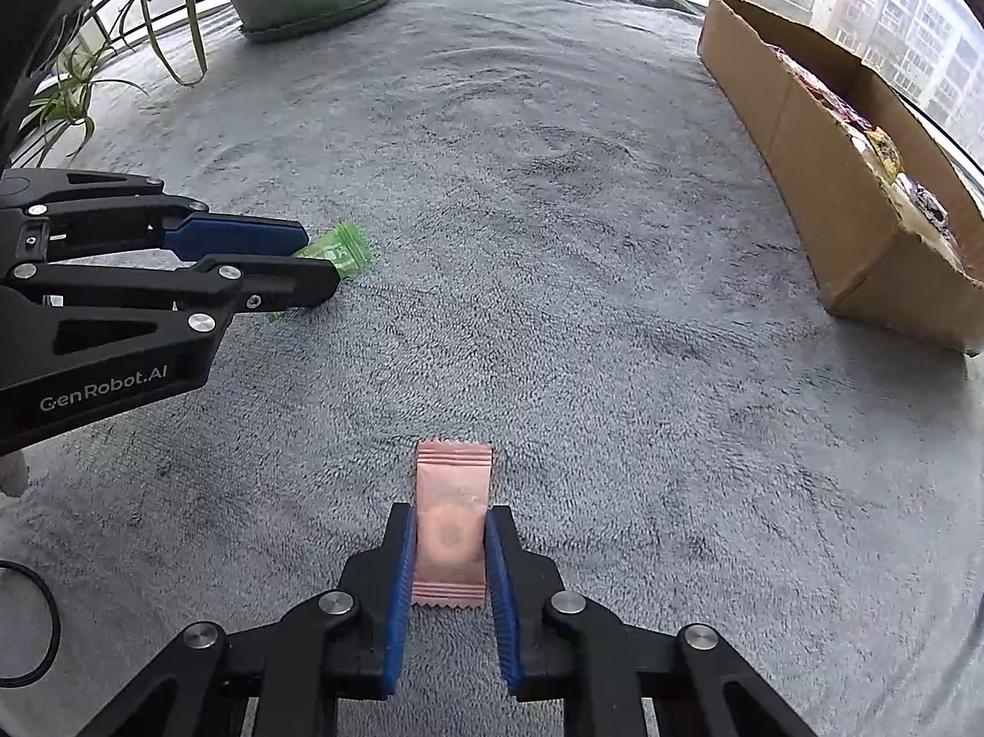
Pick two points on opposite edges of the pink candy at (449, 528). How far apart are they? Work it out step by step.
Actual size: about 5.0 cm
Edges: (445, 607), (455, 441)
Size in pixels = sqrt((455 - 445)^2 + (607 - 441)^2) = 166 px
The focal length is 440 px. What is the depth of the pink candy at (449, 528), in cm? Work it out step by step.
Distance from the camera = focal length * actual size / size in pixels = 440 * 5.0 / 166 = 13.3 cm
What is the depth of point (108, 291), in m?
0.08
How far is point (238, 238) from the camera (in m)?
0.14
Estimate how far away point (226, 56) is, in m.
0.28
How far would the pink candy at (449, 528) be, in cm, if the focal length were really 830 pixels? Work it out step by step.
Distance from the camera = focal length * actual size / size in pixels = 830 * 5.0 / 166 = 25.0 cm
